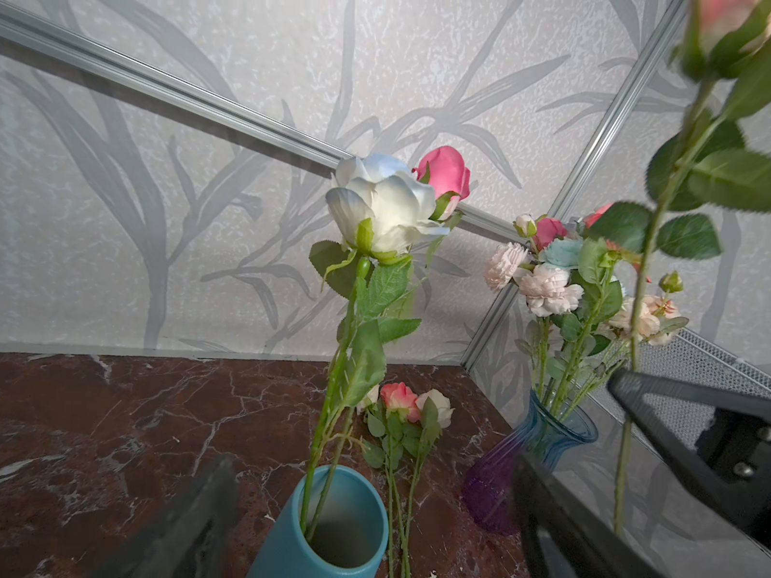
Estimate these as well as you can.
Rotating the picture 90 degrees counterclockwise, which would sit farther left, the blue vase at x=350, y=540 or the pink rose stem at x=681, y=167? the pink rose stem
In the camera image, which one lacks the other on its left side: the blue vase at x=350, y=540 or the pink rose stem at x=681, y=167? the blue vase
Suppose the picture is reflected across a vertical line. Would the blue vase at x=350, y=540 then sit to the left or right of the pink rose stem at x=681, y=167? right
